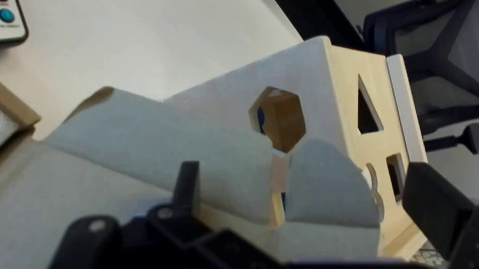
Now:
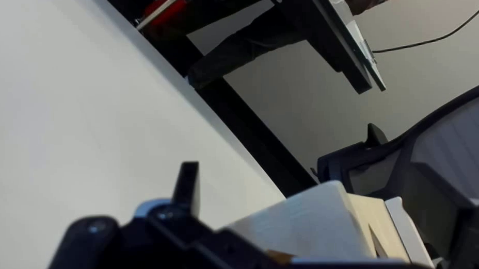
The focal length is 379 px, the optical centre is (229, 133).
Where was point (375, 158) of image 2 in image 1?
[426, 18]
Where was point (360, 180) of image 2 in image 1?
[407, 39]
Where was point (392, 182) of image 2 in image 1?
[438, 44]
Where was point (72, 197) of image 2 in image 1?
[124, 41]
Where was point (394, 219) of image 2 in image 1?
[392, 74]
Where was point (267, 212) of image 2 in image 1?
[271, 59]
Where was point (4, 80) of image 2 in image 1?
out of view
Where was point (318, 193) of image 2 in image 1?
[309, 46]
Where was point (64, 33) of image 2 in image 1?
out of view
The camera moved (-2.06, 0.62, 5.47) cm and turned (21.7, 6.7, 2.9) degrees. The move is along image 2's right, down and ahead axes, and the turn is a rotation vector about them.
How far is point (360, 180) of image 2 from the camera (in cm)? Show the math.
Match in image 1: (407, 39)
Lens distortion: small
With the camera's turn undone = (407, 39) rotated by (-21.7, -6.7, -2.9) degrees = (351, 179)
Shift in x = 351 - 360 = -9 px, too small to triangulate
Depth ≈ 128.2 cm
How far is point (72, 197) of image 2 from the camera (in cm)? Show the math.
Match in image 1: (124, 41)
Lens distortion: small
With the camera's turn undone = (124, 41) rotated by (-21.7, -6.7, -2.9) degrees = (75, 193)
Shift in y = 193 - 197 = -4 px, too small to triangulate
Depth ≈ 22.7 cm
